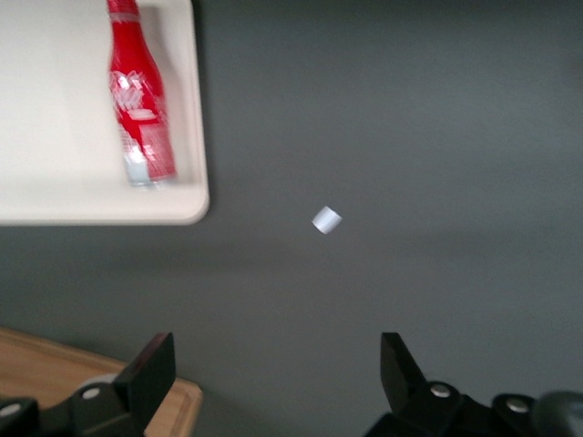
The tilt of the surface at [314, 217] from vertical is 90°.
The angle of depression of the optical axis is 73°.
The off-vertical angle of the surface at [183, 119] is 89°.
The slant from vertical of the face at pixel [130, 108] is 79°.
